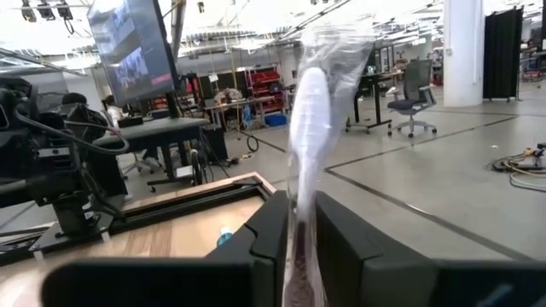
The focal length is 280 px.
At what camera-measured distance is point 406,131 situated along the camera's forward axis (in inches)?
169.58

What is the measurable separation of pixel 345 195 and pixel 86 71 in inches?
197.29

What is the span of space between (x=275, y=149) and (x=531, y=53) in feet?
16.108

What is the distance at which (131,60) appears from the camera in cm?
100.5

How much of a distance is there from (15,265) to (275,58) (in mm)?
5585

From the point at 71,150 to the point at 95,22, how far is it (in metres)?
1.081

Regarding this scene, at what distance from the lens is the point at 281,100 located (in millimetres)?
5910

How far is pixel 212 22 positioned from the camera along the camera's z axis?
5.106 meters

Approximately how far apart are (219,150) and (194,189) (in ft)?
10.661

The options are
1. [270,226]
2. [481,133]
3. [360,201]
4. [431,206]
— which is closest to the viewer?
[270,226]

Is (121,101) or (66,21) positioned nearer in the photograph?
(121,101)

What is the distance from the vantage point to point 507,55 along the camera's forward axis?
463.1 centimetres

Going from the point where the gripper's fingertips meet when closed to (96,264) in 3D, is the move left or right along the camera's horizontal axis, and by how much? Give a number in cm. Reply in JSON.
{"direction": "left", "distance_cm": 3.3}

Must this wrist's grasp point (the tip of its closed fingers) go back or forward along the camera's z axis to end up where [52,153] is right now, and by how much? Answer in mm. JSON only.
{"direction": "forward", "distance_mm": 251}

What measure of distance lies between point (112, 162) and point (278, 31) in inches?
204.90

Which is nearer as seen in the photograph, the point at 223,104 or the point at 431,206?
the point at 431,206

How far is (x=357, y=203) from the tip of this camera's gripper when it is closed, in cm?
238.9

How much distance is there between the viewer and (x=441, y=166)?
283.3cm

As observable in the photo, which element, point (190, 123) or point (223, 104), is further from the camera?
point (223, 104)

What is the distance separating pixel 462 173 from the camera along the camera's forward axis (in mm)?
2598

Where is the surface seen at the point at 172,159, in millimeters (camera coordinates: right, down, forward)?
(-1383, 66, 3795)

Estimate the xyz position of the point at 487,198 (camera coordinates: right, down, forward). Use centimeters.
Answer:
(164.2, 33.8, 209.8)

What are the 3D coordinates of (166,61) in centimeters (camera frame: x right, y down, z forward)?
(-31.9, -27.7, 82.3)

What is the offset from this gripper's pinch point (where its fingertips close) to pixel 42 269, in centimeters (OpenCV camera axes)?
(-39.5, 17.4, 34.6)

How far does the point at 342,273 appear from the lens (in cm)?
7.1

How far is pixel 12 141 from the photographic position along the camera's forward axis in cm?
32.8

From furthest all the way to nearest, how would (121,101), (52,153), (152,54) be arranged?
1. (121,101)
2. (152,54)
3. (52,153)
